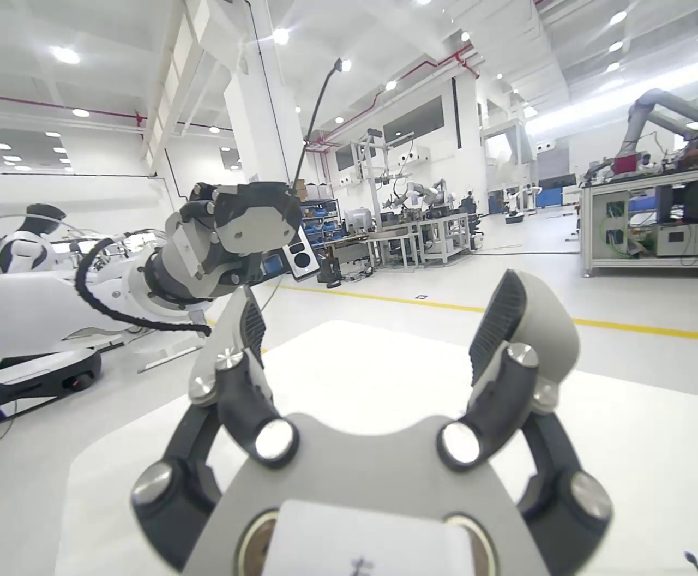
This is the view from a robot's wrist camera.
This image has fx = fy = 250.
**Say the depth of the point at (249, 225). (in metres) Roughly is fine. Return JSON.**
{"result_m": 0.17}

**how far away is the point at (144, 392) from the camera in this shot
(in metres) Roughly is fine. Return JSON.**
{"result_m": 1.79}

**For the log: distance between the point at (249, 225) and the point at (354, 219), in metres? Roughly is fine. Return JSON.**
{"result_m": 4.43}

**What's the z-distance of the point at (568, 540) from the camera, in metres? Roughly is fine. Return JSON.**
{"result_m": 0.05}

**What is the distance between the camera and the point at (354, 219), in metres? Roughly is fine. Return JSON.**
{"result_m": 4.50}

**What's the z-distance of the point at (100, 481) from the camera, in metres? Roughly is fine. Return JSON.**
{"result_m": 0.35}

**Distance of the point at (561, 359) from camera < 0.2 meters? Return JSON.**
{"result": true}

